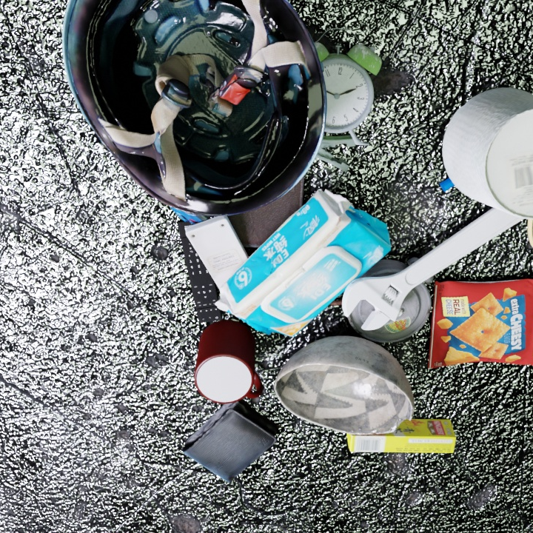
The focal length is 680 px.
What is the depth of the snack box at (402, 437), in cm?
94.9
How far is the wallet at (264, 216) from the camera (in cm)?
79.8
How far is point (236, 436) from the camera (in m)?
0.94
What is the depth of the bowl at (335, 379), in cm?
86.8
